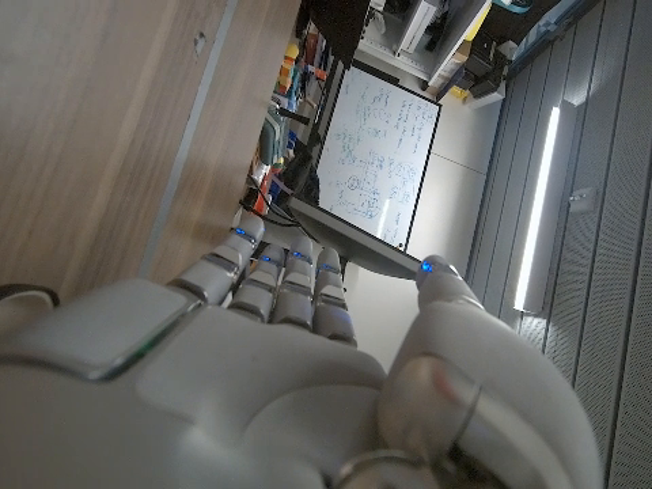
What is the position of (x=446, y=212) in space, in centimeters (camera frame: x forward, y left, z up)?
(242.5, -100.5, 24.5)

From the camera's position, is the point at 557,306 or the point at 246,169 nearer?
the point at 246,169

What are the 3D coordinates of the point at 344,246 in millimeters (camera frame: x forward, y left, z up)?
(676, -44, -4)

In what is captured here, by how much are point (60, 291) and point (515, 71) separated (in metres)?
3.25

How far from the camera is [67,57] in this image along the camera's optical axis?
0.15 metres

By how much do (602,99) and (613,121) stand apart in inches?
7.58

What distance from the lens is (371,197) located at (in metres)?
2.12

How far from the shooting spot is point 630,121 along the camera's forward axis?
1.43 metres

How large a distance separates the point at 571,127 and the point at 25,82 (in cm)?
240.1

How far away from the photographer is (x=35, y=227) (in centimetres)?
15.4

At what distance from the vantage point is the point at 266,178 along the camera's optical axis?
895 millimetres

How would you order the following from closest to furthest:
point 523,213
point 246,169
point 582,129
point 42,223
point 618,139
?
point 42,223
point 246,169
point 618,139
point 582,129
point 523,213

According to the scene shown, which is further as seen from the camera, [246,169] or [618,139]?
[618,139]

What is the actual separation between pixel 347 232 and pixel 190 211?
348mm

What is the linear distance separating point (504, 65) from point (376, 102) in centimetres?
102.7

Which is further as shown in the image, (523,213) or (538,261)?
(523,213)

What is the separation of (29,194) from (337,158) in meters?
2.04

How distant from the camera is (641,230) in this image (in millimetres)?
1250

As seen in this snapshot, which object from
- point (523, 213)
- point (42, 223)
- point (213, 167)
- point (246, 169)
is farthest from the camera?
point (523, 213)

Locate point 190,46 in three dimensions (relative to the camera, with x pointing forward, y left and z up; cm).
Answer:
(24.2, 10.1, 13.8)

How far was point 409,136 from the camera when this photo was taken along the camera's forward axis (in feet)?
7.12

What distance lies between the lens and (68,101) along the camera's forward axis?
0.15 meters

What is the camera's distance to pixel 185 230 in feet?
1.09
